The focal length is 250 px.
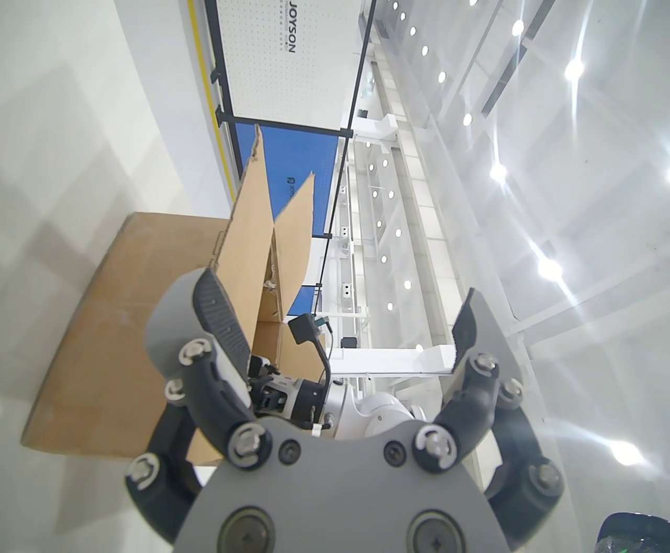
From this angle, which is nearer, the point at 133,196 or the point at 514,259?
the point at 133,196

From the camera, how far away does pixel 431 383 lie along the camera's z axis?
17.608 feet

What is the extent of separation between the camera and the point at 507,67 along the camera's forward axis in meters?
4.243

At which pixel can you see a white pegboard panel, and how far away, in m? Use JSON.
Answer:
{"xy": [315, 64], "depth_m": 1.819}

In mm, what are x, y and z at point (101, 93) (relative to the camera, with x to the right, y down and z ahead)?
(-229, -174, 215)

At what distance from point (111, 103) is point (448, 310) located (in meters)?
5.338

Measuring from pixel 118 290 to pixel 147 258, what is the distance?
0.040 m

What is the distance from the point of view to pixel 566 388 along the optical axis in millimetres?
3458

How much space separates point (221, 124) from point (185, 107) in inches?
27.87

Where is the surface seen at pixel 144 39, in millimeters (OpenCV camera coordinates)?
(-969, -1159, 1098)

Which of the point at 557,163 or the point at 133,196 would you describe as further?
the point at 557,163

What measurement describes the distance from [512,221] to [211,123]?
4.759 metres

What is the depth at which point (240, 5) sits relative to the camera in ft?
5.081

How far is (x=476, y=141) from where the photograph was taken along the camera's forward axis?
515.2 centimetres

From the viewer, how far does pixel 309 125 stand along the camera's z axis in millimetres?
2182

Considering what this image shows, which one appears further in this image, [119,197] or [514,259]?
[514,259]

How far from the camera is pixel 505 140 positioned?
4479 millimetres

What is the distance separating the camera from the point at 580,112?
3.184 m
